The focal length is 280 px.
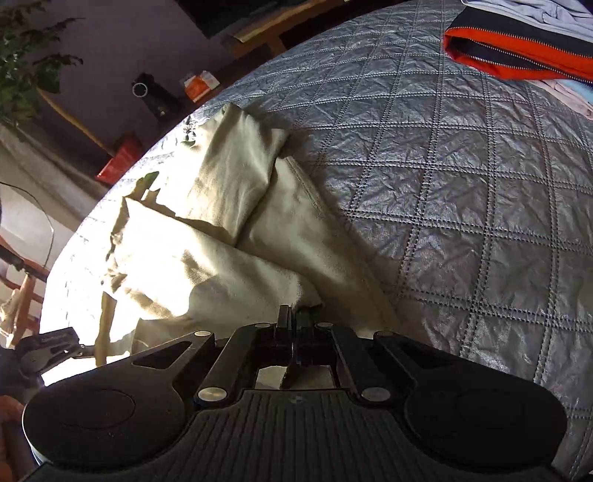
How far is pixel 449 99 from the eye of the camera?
21.1 centimetres

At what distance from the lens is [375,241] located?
0.195m

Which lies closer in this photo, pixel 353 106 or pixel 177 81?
pixel 353 106

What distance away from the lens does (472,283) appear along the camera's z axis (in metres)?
0.145

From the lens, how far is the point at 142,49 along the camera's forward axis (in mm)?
766

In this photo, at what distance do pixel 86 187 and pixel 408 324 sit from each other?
54.21 inches

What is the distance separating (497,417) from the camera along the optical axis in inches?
1.53

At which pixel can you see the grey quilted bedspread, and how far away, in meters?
(463,193), 0.170 meters

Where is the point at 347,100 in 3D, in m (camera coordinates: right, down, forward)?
(0.060, -0.178, 0.289)

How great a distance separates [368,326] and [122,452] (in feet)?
0.478

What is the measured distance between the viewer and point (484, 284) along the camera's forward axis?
14.0 cm

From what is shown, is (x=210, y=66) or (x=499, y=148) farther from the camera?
(x=210, y=66)

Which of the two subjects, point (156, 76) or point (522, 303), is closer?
point (522, 303)

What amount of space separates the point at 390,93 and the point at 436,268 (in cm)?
20.7

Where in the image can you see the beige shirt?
(230, 237)

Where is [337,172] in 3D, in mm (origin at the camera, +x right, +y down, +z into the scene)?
(37, -71, 243)

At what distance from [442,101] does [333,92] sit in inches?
5.89

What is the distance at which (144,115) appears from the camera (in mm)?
977

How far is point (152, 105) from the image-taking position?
3.122 ft
